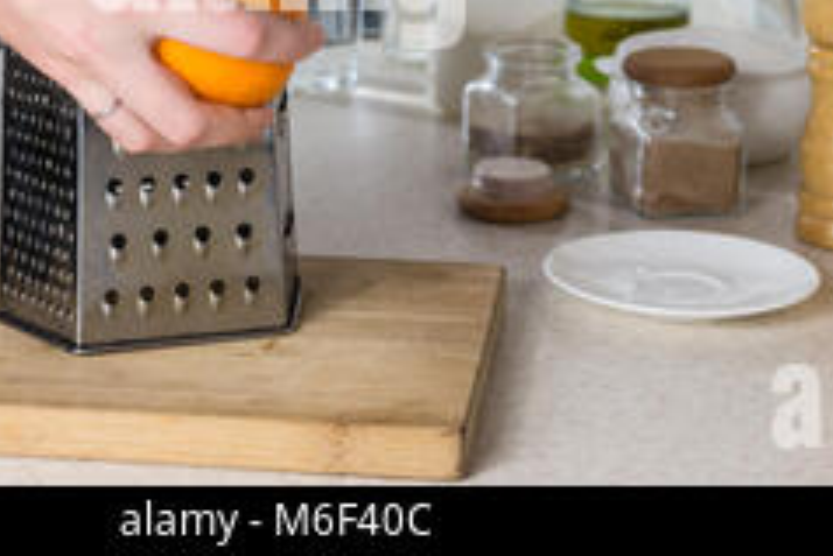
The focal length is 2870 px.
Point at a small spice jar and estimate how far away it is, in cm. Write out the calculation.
Position in the image: (677, 134)
Opposite edges: (673, 47), (680, 215)
Span in the image = √((680 - 673)² + (215 - 47)²) = 168 px
True span ≈ 9.0 cm
Distance = focal length · true span / span in the image = 2870 · 9.0 / 168 = 153.8 cm
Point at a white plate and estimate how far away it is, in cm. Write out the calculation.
Position in the image: (684, 274)
Opposite edges: (547, 267), (817, 281)
Span in the image = √((817 - 547)² + (281 - 267)²) = 270 px
True span ≈ 13.4 cm
Distance = focal length · true span / span in the image = 2870 · 13.4 / 270 = 142.4 cm
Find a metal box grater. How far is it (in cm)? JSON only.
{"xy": [148, 204], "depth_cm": 132.4}
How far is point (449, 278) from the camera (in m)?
1.390
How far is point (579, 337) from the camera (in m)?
1.366
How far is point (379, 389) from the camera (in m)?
1.266
